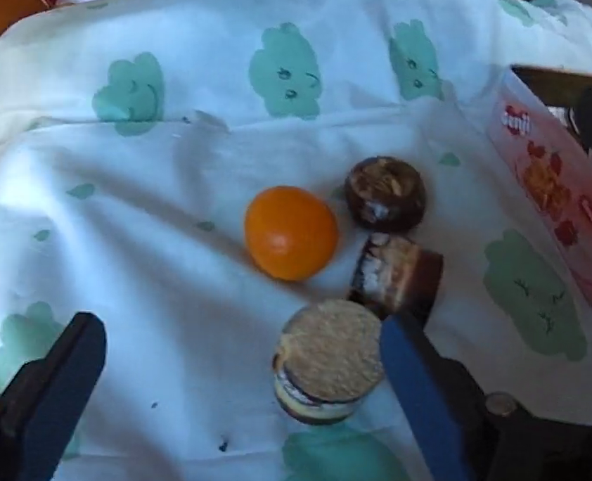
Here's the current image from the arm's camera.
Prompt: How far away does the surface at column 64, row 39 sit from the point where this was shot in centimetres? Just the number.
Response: 21.6

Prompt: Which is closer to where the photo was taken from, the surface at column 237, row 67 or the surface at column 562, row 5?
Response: surface at column 237, row 67

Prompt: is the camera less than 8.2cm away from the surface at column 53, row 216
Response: no

